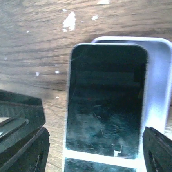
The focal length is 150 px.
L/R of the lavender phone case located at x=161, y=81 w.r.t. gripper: Right.
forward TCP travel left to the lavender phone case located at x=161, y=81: 44 millimeters.
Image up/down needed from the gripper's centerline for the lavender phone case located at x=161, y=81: Up.
